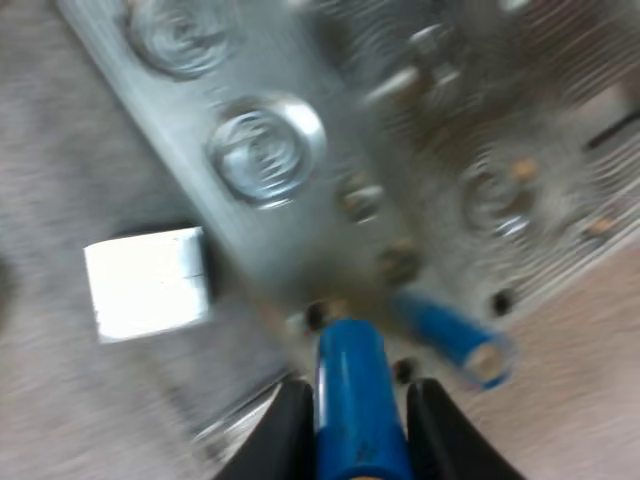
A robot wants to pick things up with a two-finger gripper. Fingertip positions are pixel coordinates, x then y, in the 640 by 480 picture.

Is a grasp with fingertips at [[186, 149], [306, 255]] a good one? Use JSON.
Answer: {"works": false, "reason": "misses"}

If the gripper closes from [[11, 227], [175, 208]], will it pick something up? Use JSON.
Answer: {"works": false, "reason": "finger_hits_object"}

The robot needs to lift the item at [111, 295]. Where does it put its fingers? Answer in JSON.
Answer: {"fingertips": [[77, 290], [232, 263]]}

